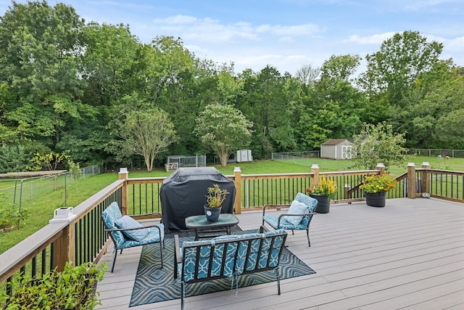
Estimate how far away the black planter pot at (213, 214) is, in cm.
341.6
